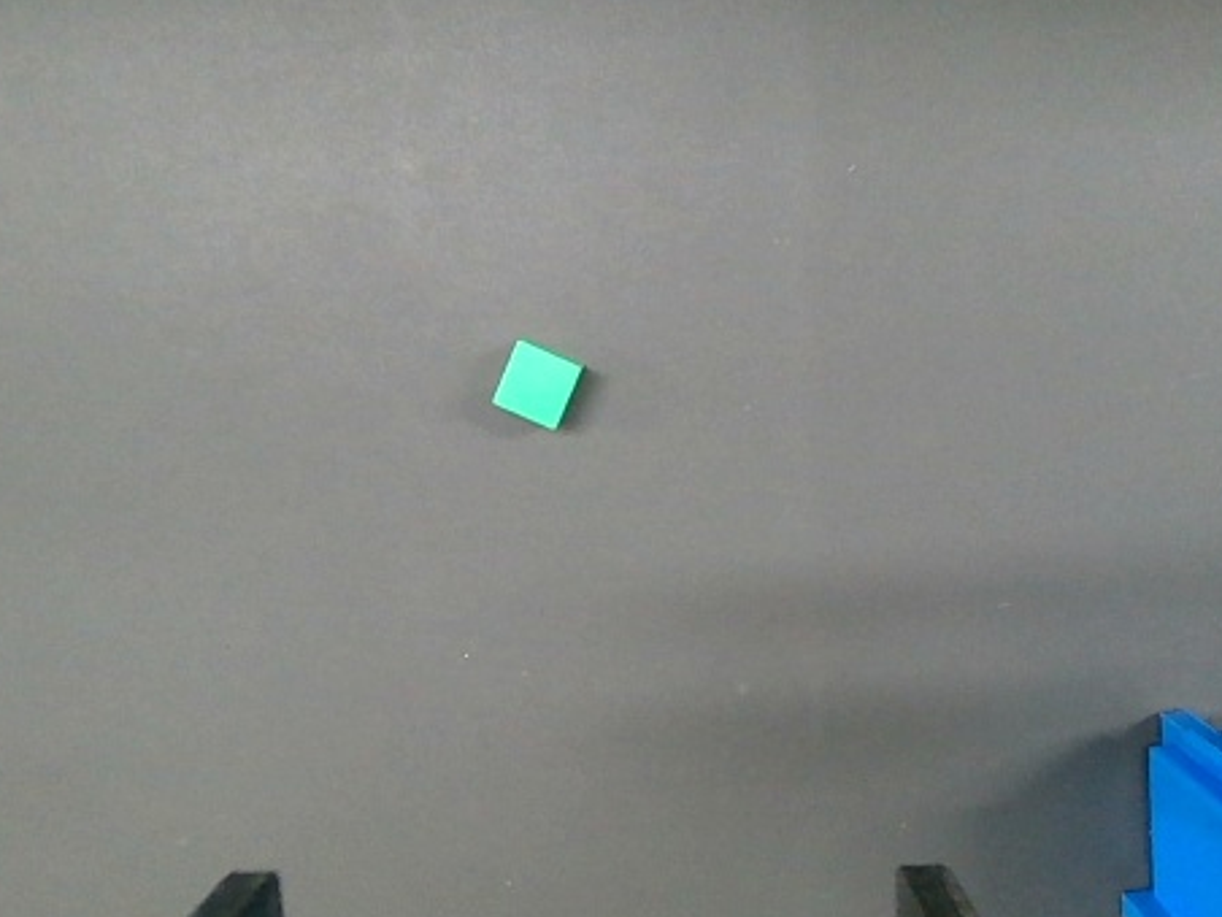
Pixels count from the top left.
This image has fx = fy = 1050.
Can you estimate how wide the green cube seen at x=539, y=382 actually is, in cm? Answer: 3.6 cm
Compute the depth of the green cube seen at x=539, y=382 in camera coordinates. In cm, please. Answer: 53.9 cm
